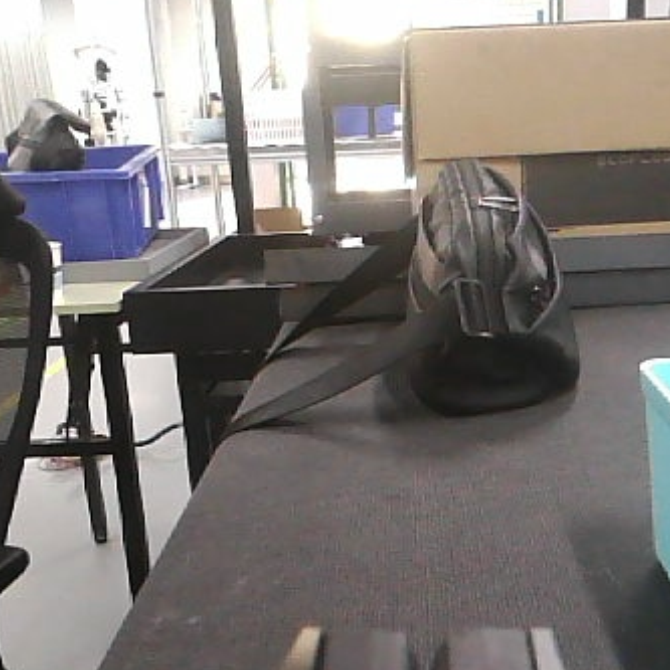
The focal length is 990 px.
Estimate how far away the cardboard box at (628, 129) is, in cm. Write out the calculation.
Real span ≈ 22.3 cm
Edges: (625, 23), (631, 232)
Apparent span = √((631 - 625)² + (232 - 23)²) = 209 px
Depth = focal length × real span / apparent span = 990 × 22.3 / 209 = 105.6 cm
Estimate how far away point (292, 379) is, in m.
0.898
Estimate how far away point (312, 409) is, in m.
0.831
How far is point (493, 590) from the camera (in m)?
0.499
